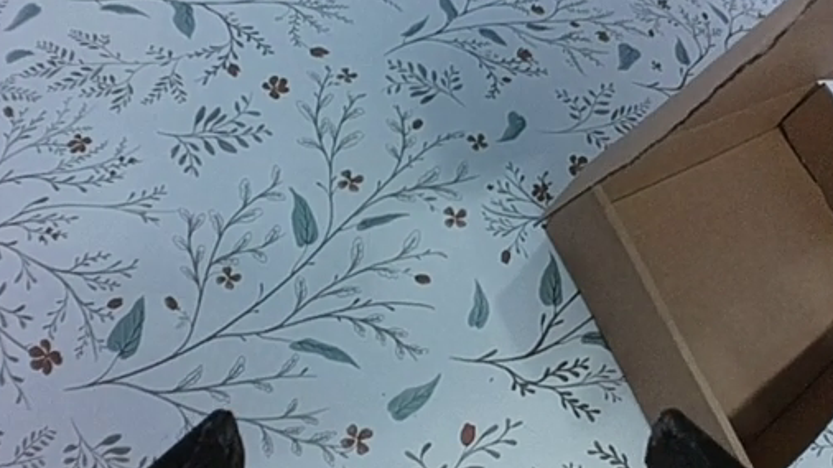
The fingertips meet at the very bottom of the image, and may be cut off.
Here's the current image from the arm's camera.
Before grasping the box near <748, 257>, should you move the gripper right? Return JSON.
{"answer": true}

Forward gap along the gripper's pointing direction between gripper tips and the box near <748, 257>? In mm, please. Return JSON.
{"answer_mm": 222}

